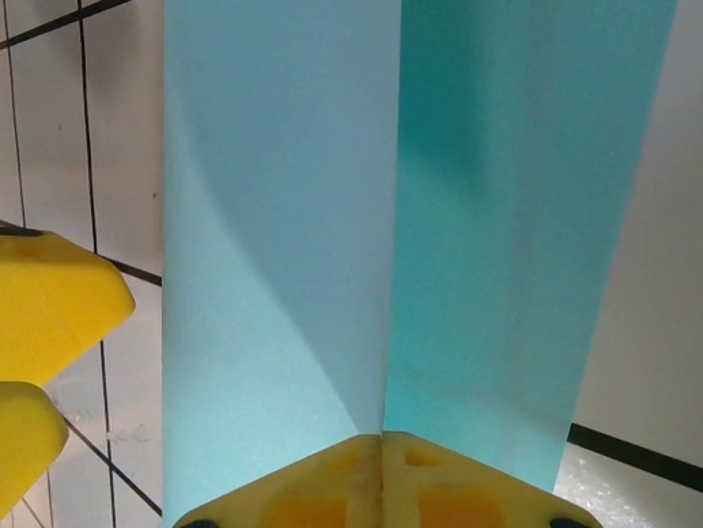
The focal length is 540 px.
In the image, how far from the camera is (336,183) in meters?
0.107

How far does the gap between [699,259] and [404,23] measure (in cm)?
7.1

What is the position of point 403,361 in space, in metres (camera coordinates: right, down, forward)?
(0.012, 0.022, 0.120)

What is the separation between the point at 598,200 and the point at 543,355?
0.029 m

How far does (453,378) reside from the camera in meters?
0.111

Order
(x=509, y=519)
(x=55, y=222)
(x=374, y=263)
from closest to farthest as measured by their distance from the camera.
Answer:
1. (x=509, y=519)
2. (x=374, y=263)
3. (x=55, y=222)

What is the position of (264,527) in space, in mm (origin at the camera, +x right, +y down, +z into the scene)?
(-11, 32, 66)

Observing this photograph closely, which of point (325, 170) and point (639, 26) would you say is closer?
point (639, 26)

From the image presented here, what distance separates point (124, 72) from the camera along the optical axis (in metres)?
0.198

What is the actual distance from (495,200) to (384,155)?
2.3cm

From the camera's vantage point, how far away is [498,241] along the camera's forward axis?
0.329 ft

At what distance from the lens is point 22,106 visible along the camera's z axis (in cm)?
28.4

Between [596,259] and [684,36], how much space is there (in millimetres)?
35

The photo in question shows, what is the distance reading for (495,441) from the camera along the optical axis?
0.106 m

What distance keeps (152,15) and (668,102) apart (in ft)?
0.533

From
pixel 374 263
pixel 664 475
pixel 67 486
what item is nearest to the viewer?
pixel 664 475

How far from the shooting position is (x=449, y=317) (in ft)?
0.362

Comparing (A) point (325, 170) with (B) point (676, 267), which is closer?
(B) point (676, 267)

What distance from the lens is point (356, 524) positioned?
0.207 feet

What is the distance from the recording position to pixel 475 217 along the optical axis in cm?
10.3

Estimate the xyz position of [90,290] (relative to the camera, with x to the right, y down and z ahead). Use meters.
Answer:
(-0.072, 0.007, 0.149)

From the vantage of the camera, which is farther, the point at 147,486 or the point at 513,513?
the point at 147,486

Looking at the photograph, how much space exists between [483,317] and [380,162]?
0.119 ft
